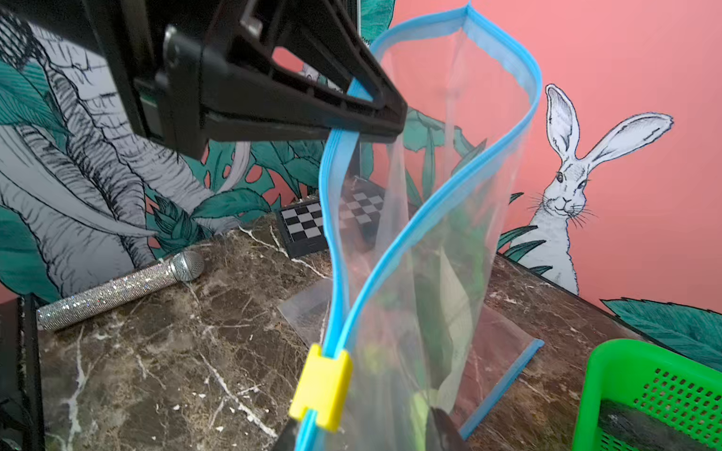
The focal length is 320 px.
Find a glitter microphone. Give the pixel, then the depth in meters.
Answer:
(123, 290), 0.522 meters

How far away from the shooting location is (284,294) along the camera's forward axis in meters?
0.550

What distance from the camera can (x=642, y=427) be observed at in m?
0.335

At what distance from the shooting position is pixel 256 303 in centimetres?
53.6

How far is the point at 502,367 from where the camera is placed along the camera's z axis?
0.438 metres

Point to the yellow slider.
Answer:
(320,388)

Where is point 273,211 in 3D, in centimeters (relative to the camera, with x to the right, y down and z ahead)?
(-20.5, -2.9, 74.7)

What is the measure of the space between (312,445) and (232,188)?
0.716 m

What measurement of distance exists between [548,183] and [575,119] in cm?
10.2

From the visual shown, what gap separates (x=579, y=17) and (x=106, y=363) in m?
0.809

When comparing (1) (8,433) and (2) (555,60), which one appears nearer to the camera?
(1) (8,433)

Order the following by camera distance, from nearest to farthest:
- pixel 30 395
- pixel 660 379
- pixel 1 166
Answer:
pixel 660 379
pixel 30 395
pixel 1 166

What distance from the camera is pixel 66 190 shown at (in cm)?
54.0

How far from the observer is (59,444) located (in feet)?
1.208

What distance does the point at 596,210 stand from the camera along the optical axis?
50.4 cm

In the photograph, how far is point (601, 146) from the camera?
474mm

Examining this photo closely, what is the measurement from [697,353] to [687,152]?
0.281 m

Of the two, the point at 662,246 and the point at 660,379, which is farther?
the point at 662,246

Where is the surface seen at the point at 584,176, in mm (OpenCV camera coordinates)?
(354, -71, 503)
